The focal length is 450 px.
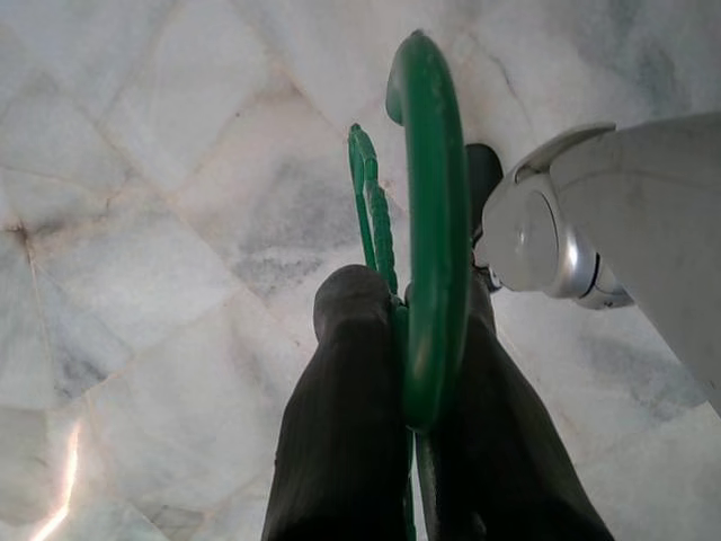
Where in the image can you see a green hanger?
(434, 203)

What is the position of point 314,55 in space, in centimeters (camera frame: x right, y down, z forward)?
(-5.7, -27.2, 56.7)

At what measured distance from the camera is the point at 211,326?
691 mm

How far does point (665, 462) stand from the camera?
0.656 metres

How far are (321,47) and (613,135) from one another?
45.6cm

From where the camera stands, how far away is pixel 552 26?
0.532 meters

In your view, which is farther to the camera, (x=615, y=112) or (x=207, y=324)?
(x=207, y=324)

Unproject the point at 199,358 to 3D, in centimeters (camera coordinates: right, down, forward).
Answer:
(-25.1, 13.4, 70.9)

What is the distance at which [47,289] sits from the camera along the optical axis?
2.345 feet

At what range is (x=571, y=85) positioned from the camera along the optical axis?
0.547m

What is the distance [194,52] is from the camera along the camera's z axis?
580 mm

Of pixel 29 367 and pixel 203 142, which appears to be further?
pixel 29 367

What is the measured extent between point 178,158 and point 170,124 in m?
0.045

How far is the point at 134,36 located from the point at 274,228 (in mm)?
303

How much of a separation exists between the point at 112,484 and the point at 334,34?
0.833 metres

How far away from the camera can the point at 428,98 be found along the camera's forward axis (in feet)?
0.201

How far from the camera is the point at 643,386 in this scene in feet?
2.091
